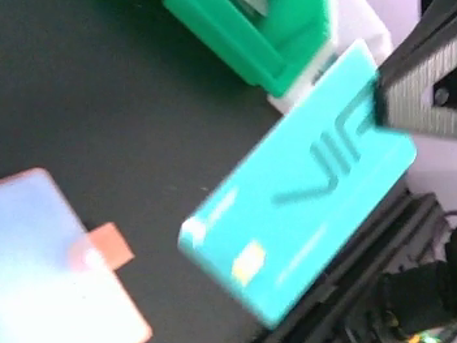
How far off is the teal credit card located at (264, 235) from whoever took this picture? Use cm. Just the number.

16.5

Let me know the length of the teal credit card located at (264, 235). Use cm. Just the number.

7.6

